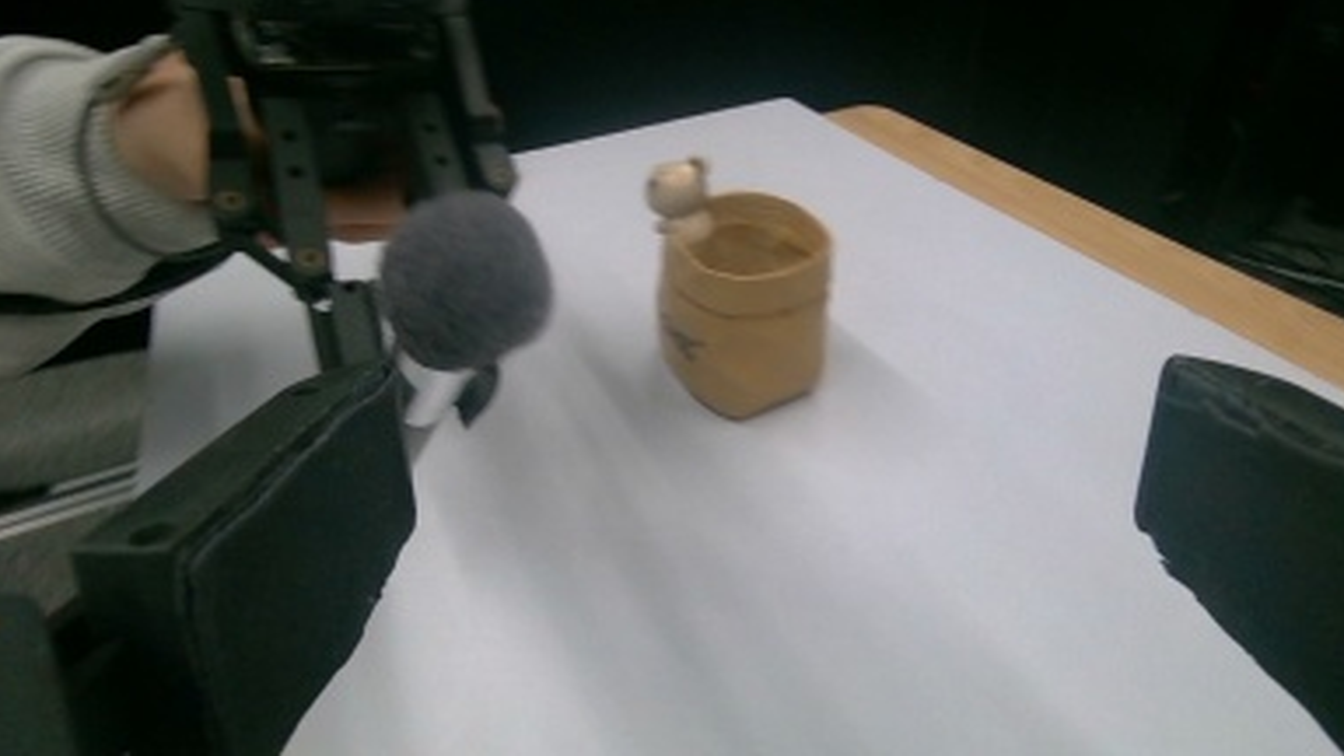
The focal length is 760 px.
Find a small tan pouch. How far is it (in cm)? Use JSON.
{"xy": [743, 313], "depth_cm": 31.3}
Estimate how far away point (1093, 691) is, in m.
0.24
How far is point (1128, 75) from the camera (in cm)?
141.3
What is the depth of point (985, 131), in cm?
156.7
